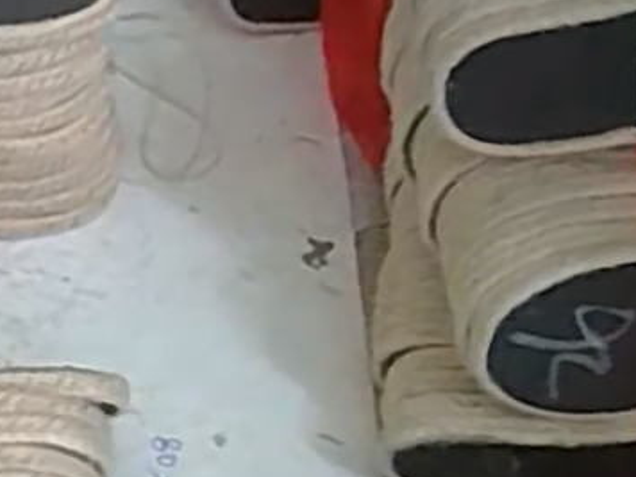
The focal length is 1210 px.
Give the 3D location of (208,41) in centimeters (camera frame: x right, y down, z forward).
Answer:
(-5.6, -10.0, 61.7)

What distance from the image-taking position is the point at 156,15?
0.630 metres

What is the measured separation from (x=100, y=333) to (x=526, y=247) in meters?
0.212

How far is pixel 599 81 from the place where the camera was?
1.202 feet

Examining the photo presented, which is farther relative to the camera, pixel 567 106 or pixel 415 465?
pixel 415 465

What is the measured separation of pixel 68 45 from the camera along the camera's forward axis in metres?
0.472

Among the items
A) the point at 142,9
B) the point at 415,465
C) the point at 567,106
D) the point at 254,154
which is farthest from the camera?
the point at 142,9

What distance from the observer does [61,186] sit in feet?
1.725

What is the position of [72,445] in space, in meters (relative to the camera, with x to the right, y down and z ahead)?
(-0.081, 0.069, 0.406)

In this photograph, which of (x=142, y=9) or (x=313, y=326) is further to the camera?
(x=142, y=9)

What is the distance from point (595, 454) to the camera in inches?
16.43

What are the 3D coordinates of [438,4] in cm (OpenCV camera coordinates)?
(3.7, -7.2, 36.9)

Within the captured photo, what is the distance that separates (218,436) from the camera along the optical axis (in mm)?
480

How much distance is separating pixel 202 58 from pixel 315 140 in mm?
79

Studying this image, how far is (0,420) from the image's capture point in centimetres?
40.1

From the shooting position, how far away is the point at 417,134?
17.14 inches

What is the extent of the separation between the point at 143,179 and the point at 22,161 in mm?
69

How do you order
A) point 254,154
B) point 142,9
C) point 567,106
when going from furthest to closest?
point 142,9 → point 254,154 → point 567,106

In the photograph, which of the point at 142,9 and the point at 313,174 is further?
the point at 142,9

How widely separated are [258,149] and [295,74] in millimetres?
57

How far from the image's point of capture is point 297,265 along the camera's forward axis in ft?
1.754

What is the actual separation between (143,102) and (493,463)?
0.879 feet

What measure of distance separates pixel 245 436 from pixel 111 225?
125 mm
